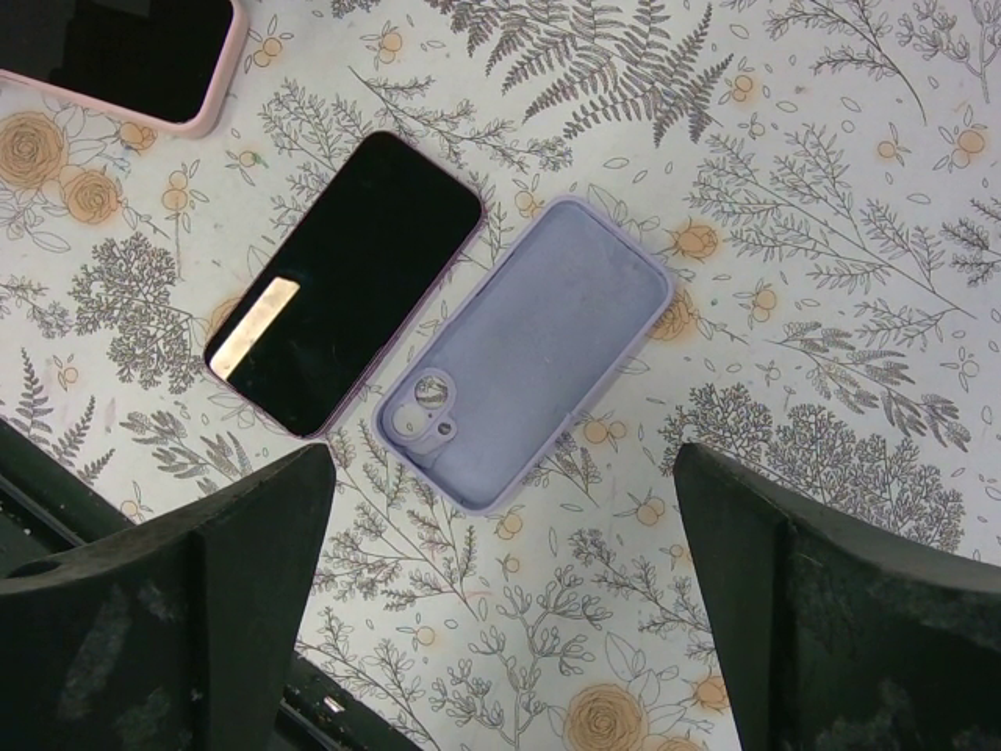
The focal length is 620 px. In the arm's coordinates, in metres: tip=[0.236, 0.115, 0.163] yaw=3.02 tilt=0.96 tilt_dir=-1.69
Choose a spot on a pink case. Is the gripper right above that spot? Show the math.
Pink case: at (204, 121)
Spot straight below the gripper: (506, 448)
Offset right in the picture ~ -0.148 m
Offset up in the picture ~ 0.162 m
Picture right, in the arm's axes = (cos(yaw), sin(yaw)) = (cos(3.02), sin(3.02)) = (-0.993, 0.121)
Picture up, in the arm's axes = (-sin(yaw), cos(yaw)) = (-0.121, -0.993)
Move = offset right * picture right + offset up * picture up = -0.148 * (-0.993, 0.121) + 0.162 * (-0.121, -0.993) = (0.127, -0.179) m
New position = tip + move = (0.236, 0.115) + (0.127, -0.179) = (0.363, -0.064) m
Distance to move = sqrt(0.127**2 + (-0.179)**2) = 0.219 m
Lined up (within 0.02 m)? 0.219 >= 0.02, so no
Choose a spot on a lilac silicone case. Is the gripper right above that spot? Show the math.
Lilac silicone case: at (540, 335)
Spot straight below the gripper: (506, 448)
Offset right in the picture ~ 0.018 m
Offset up in the picture ~ 0.055 m
Picture right, in the arm's axes = (cos(yaw), sin(yaw)) = (cos(3.02), sin(3.02)) = (-0.993, 0.121)
Picture up, in the arm's axes = (-sin(yaw), cos(yaw)) = (-0.121, -0.993)
Move = offset right * picture right + offset up * picture up = 0.018 * (-0.993, 0.121) + 0.055 * (-0.121, -0.993) = (-0.025, -0.052) m
New position = tip + move = (0.236, 0.115) + (-0.025, -0.052) = (0.211, 0.063) m
Distance to move = sqrt((-0.025)**2 + (-0.052)**2) = 0.058 m
Lined up (within 0.02 m)? 0.058 >= 0.02, so no
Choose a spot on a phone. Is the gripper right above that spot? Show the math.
Phone: at (355, 266)
Spot straight below the gripper: (506, 448)
Offset right in the picture ~ -0.071 m
Offset up in the picture ~ 0.088 m
Picture right, in the arm's axes = (cos(yaw), sin(yaw)) = (cos(3.02), sin(3.02)) = (-0.993, 0.121)
Picture up, in the arm's axes = (-sin(yaw), cos(yaw)) = (-0.121, -0.993)
Move = offset right * picture right + offset up * picture up = -0.071 * (-0.993, 0.121) + 0.088 * (-0.121, -0.993) = (0.060, -0.096) m
New position = tip + move = (0.236, 0.115) + (0.060, -0.096) = (0.296, 0.019) m
Distance to move = sqrt(0.060**2 + (-0.096)**2) = 0.113 m
Lined up (within 0.02 m)? 0.113 >= 0.02, so no
